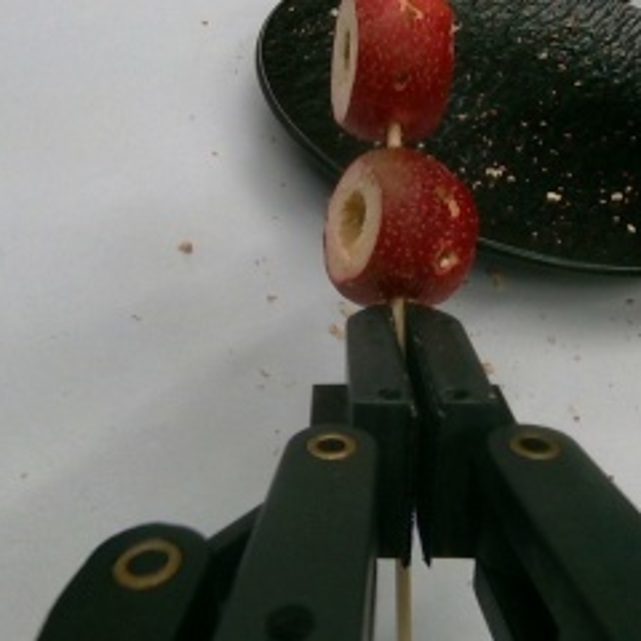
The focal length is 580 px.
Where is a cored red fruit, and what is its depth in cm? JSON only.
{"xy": [399, 231], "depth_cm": 8.5}
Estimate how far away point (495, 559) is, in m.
0.072
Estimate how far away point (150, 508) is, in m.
0.129
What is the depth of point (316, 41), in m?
0.232
